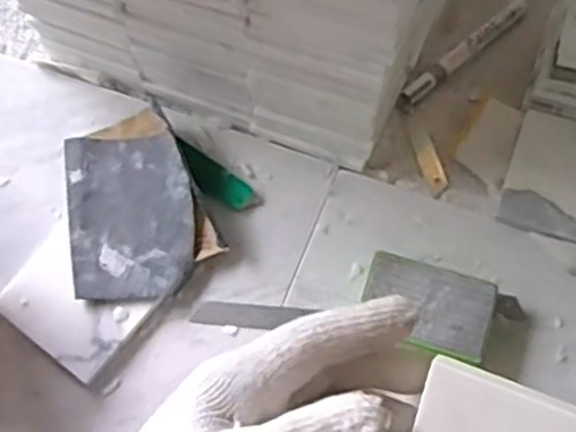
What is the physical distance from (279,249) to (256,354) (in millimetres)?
303

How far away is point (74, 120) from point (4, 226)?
10.7cm

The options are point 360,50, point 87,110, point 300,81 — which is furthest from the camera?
point 87,110

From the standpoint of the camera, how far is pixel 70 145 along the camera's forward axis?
65.0 centimetres

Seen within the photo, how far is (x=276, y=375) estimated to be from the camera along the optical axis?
12.25 inches

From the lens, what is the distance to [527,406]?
0.29 metres

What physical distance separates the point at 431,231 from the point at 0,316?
33.9 cm

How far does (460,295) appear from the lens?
0.55m

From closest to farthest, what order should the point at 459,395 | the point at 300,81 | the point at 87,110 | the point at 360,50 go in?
the point at 459,395
the point at 360,50
the point at 300,81
the point at 87,110

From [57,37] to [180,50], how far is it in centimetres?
15.1

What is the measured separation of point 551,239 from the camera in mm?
595

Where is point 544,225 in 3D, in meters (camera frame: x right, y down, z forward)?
(0.200, 0.007, 0.597)

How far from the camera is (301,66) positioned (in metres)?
0.56

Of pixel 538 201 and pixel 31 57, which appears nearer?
pixel 538 201

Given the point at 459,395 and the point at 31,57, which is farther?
the point at 31,57

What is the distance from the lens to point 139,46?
0.63 m

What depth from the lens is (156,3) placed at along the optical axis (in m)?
0.56

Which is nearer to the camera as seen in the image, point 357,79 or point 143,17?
point 357,79

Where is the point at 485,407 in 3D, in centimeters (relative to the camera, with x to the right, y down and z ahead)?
(7.6, 7.3, 29.2)

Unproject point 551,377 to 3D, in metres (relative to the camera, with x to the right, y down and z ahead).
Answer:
(0.194, 0.118, 0.561)

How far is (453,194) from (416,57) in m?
0.13

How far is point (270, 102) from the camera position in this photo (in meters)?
0.62

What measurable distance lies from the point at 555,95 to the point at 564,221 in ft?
0.33
